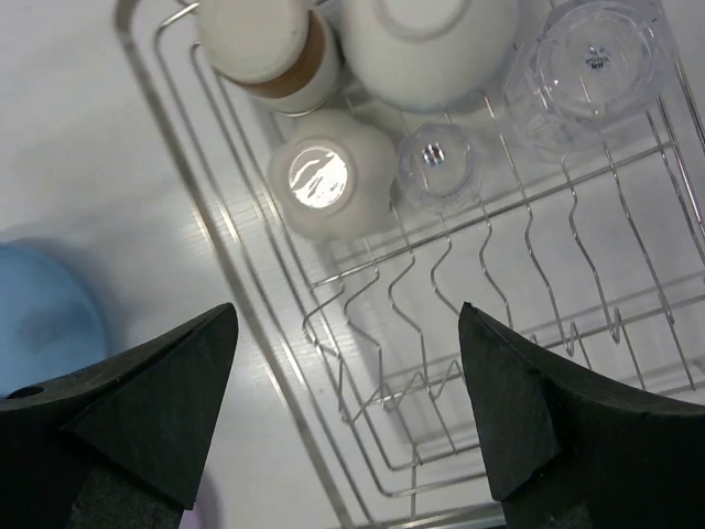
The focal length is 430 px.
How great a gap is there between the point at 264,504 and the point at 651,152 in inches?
17.86

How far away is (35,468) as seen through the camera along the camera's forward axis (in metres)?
0.06

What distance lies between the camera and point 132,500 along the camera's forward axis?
85mm

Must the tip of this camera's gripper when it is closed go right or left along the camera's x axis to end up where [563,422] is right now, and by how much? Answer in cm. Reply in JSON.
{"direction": "right", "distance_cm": 3.9}

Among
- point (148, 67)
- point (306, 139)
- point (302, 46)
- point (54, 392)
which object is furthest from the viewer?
point (148, 67)

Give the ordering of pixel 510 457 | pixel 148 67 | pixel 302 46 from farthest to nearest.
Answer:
pixel 148 67 → pixel 302 46 → pixel 510 457

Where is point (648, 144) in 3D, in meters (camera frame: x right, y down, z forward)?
(0.207, -0.085, 0.309)

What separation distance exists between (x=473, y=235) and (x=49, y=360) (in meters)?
0.44

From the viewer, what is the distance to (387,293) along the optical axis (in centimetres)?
36.4

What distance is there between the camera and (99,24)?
0.37m

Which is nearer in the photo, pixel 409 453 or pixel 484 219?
pixel 484 219

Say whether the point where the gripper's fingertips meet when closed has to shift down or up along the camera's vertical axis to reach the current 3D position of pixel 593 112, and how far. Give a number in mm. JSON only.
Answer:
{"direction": "up", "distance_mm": 94}

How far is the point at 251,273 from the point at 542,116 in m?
0.26

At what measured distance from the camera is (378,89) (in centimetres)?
28.8

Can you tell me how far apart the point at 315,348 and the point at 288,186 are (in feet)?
0.50

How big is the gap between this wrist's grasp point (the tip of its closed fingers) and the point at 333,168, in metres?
0.16

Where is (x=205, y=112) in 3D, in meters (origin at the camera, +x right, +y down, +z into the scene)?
(-0.133, -0.127, 0.368)

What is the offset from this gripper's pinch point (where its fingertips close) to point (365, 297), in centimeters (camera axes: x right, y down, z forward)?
(0.8, 1.1, 21.9)

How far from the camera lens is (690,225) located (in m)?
0.31

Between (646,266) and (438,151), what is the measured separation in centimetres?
19.7

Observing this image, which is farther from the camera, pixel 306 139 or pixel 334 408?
pixel 334 408

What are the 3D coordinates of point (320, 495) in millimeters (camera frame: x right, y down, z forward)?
(-40, 222, 410)

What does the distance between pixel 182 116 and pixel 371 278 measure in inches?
8.47

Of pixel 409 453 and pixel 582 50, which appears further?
pixel 409 453

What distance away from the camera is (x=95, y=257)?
16.23 inches

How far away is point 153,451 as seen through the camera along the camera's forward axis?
9.3cm

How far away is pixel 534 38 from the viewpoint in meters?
0.22
